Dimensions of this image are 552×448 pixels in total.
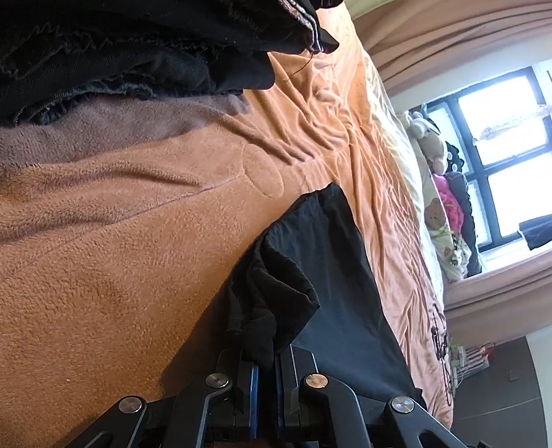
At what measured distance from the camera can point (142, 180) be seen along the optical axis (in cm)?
12.9

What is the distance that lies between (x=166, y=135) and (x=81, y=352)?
0.133 meters

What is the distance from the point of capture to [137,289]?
0.107 meters

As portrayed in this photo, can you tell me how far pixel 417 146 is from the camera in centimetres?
148.4

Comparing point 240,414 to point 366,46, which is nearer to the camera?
point 240,414

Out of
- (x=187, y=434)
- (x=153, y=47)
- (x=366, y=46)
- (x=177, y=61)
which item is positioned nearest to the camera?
(x=187, y=434)

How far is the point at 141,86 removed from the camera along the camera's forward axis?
0.453 feet

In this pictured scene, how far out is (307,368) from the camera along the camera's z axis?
8.7cm

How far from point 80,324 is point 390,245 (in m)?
0.548

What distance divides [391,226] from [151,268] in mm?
539

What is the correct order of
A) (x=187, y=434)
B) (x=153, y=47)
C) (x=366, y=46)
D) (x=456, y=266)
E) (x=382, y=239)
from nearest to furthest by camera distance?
(x=187, y=434)
(x=153, y=47)
(x=382, y=239)
(x=366, y=46)
(x=456, y=266)

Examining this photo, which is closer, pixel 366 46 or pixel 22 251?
pixel 22 251

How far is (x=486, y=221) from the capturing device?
215.8cm

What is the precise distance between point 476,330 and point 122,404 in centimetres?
222.5

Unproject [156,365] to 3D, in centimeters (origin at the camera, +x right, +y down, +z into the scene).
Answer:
(-5.0, 5.9, 10.0)

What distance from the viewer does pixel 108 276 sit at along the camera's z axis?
9.7cm

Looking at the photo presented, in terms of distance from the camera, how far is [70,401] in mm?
62

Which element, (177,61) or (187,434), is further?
(177,61)

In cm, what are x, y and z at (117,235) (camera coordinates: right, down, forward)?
(-6.9, 0.4, 10.8)

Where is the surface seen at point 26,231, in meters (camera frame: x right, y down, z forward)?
(-0.089, 0.000, 0.070)

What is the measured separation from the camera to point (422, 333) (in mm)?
599

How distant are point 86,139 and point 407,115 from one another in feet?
5.787

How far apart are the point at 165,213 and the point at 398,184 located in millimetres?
906
